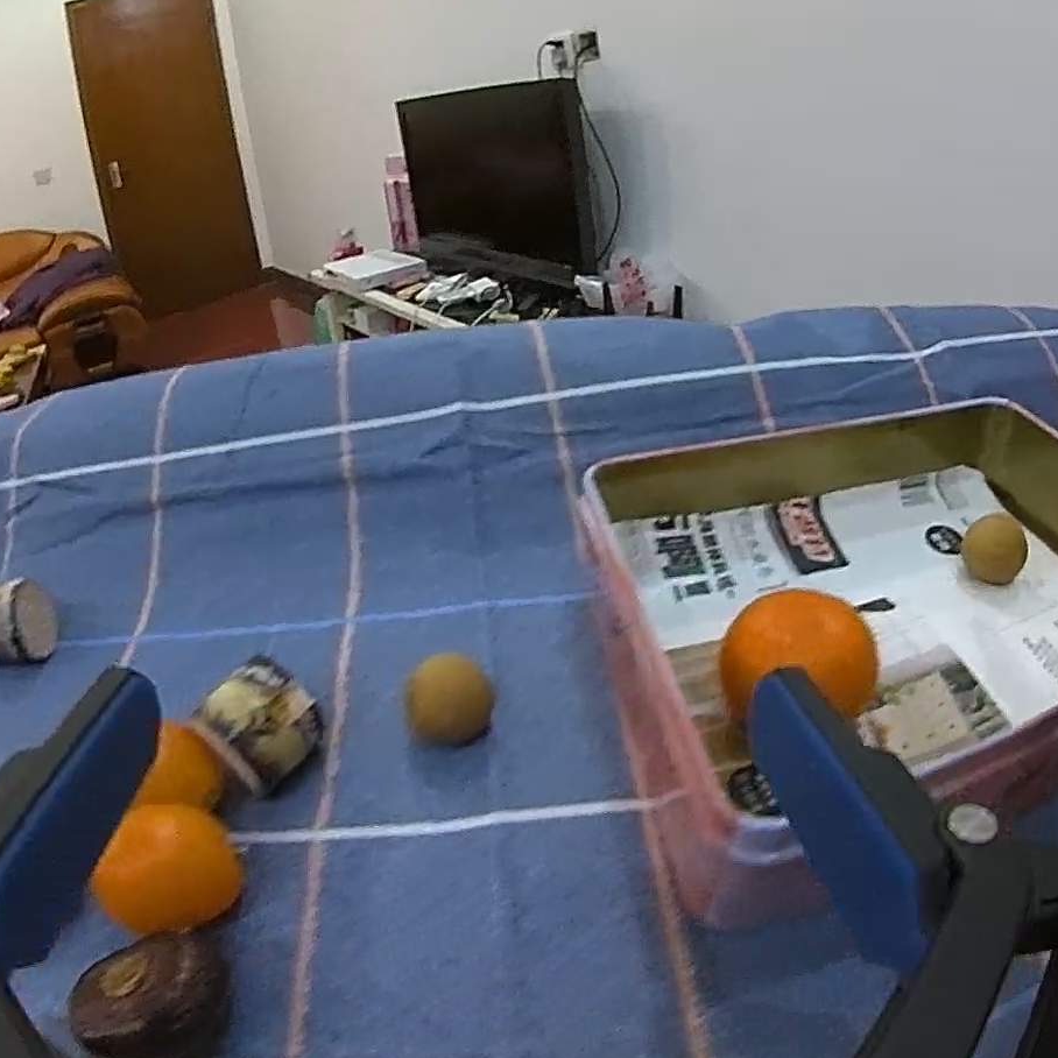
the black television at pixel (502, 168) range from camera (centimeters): 161.7
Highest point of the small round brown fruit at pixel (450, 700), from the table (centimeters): 2.1
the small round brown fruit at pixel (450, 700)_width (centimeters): 2.6
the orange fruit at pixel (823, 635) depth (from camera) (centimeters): 16.7
